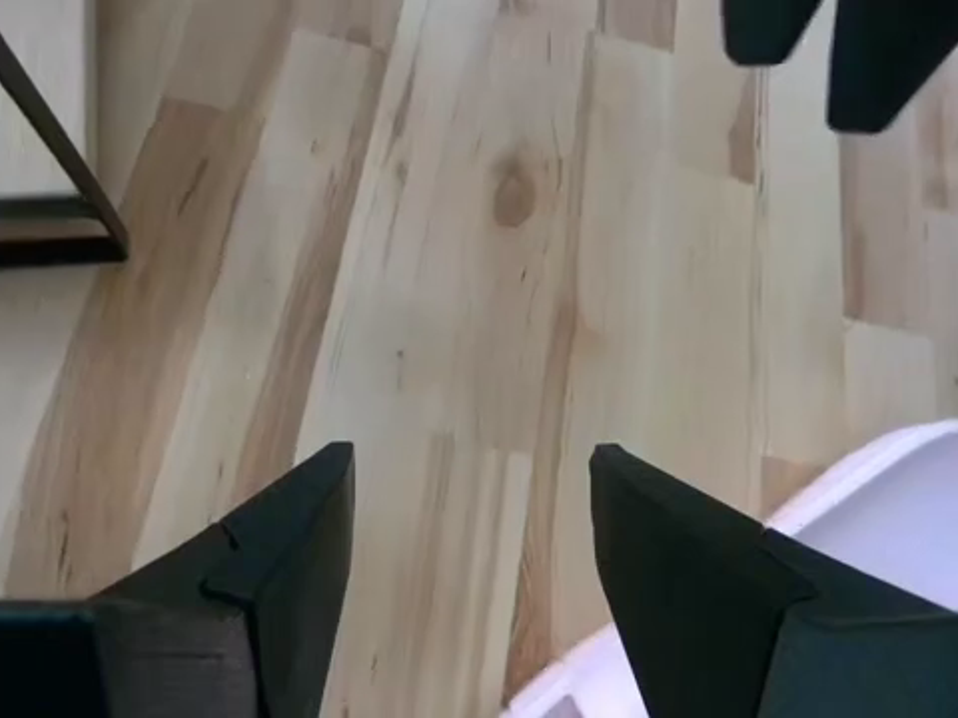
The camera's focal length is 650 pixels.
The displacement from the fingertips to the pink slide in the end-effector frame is 18.5 cm to the right, 8.2 cm down and 11.7 cm forward.
